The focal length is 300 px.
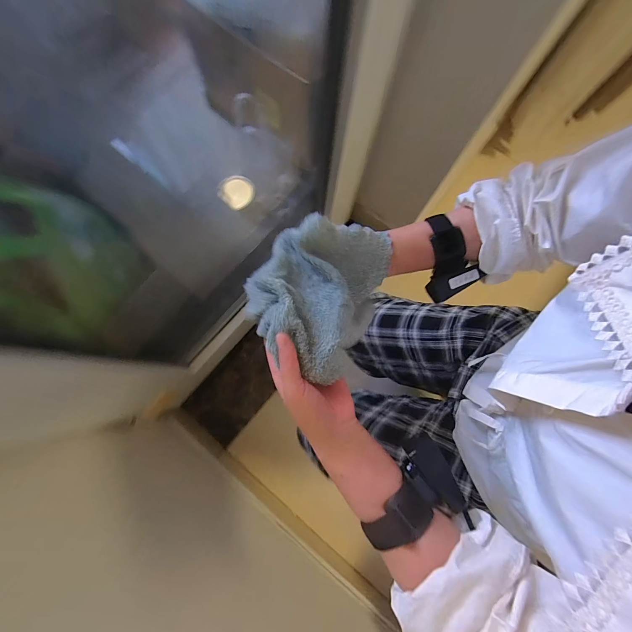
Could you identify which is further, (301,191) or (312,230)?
(301,191)

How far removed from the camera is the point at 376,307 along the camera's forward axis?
22.13 inches

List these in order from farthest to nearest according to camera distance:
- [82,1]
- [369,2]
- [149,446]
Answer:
[82,1] > [149,446] > [369,2]

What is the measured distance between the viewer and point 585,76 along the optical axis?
29.27 inches

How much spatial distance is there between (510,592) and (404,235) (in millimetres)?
336

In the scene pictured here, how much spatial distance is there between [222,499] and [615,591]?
60.4 centimetres

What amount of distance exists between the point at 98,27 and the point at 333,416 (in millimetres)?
1234

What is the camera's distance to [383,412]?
1.542ft

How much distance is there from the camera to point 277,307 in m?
0.284

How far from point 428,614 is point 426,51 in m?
0.715

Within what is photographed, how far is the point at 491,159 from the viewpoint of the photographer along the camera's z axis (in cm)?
91.3

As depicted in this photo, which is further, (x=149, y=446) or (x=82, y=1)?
(x=82, y=1)

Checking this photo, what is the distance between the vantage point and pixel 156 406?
0.600 metres

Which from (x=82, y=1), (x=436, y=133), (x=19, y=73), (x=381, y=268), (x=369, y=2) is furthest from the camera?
(x=19, y=73)

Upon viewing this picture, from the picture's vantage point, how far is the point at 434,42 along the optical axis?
46.4cm

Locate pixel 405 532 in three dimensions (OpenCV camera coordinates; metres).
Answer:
(0.073, 0.178, 0.244)

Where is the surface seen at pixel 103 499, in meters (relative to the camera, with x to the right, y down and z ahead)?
(-0.309, 0.266, 0.430)

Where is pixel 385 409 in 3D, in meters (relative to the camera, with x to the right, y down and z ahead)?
(0.113, 0.150, 0.477)

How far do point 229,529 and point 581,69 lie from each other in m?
1.290

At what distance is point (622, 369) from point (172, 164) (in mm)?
1499

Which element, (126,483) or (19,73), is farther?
(19,73)

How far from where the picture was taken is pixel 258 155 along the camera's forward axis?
124.8 cm

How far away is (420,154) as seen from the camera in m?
0.752
